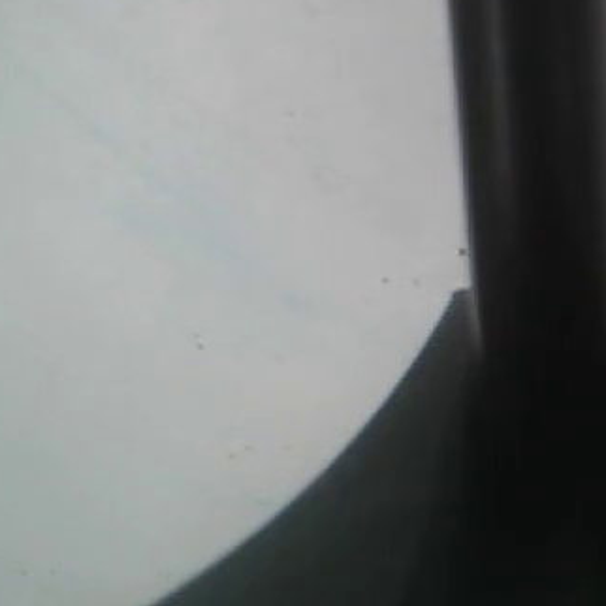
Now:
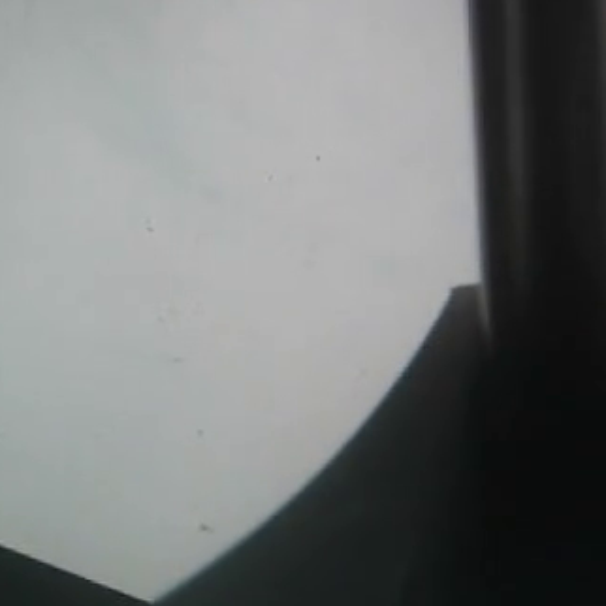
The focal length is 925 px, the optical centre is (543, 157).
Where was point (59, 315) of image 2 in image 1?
[77, 384]
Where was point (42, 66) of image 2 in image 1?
out of view
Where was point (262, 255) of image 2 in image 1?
[361, 307]
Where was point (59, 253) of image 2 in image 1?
[60, 306]
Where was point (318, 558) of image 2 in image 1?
on the gripper
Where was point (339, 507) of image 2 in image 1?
on the gripper
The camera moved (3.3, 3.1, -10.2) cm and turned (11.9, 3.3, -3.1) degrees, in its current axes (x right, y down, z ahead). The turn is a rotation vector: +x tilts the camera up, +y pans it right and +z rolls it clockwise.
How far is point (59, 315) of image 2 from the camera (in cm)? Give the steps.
In image 1: (77, 384)
Lens distortion: too large to triangulate
Depth: about 26.8 cm
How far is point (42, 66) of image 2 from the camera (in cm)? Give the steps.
In image 1: out of view, so can't triangulate
Depth: about 24.8 cm
